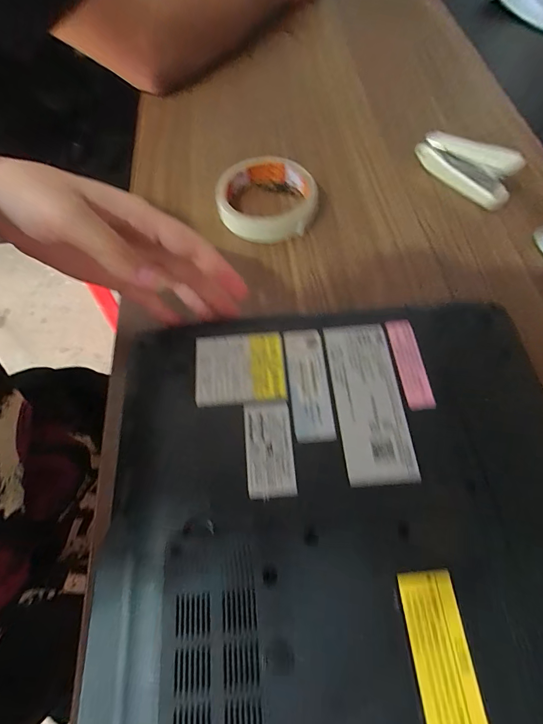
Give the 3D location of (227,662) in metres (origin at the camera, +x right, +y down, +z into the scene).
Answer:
(-0.019, 0.133, 0.157)

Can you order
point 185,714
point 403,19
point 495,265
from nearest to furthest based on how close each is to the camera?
point 185,714 < point 495,265 < point 403,19

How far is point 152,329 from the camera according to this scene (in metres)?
0.250

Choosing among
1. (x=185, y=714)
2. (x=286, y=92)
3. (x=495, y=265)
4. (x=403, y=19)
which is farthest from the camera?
(x=403, y=19)

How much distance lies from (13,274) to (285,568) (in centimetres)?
146.2

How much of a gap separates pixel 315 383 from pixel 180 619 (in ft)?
0.452

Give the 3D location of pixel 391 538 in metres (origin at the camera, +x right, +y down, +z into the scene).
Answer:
(0.060, 0.088, 0.178)

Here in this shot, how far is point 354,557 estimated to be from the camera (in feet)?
0.578

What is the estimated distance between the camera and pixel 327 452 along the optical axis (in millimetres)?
199

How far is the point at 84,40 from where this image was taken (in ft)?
1.255

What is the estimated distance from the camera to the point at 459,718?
0.148 metres

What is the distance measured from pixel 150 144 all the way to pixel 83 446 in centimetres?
39.6

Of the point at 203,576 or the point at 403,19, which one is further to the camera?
the point at 403,19

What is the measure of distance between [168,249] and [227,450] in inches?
4.99

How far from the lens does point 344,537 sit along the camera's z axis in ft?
0.587

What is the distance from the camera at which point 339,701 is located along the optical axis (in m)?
0.154

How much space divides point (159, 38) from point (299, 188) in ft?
0.791

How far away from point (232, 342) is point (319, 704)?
0.608 feet

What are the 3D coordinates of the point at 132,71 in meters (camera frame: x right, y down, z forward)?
(-0.157, -0.329, 0.405)

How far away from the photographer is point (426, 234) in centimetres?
32.4

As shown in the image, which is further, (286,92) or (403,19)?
(403,19)

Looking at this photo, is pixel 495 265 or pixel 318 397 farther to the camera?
pixel 495 265

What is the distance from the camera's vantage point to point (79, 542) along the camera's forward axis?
313 mm
